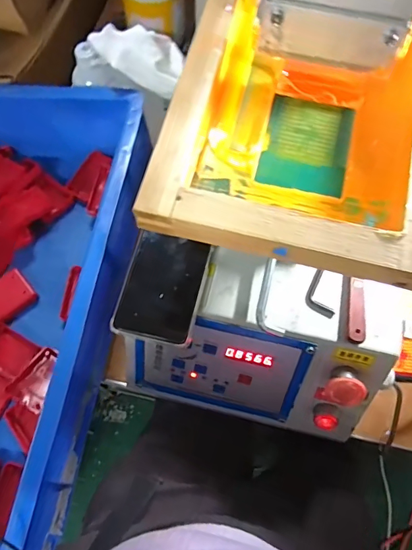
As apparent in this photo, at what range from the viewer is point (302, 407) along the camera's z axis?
47.8 centimetres

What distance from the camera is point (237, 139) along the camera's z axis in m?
0.343

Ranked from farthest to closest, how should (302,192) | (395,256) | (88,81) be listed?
(88,81) → (302,192) → (395,256)

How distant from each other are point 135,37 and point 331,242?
441mm

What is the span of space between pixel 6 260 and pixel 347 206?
19.46 inches

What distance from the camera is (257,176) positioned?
0.330 m

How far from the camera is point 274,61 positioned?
14.74 inches

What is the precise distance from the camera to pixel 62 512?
0.484 m

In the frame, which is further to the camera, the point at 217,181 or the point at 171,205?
the point at 217,181

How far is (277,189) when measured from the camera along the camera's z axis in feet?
1.069

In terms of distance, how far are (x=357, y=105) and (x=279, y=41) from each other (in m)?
0.078

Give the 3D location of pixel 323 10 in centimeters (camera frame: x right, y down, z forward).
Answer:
(8.2, -18.3, 31.5)

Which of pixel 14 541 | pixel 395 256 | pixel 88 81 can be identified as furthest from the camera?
pixel 88 81

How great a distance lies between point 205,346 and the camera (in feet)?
1.486

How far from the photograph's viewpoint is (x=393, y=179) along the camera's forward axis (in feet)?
1.067

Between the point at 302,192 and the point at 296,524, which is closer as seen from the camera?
the point at 302,192

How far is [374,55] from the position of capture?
1.056ft

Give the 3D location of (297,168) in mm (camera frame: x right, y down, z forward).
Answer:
(69, -79, 333)

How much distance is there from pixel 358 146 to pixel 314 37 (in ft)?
0.275

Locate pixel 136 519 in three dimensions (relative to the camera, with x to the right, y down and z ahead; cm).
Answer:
(-7.5, 26.2, 43.8)

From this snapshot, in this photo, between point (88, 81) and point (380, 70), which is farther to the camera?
point (88, 81)

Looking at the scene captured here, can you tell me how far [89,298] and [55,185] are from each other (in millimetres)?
272

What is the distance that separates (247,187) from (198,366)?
228mm
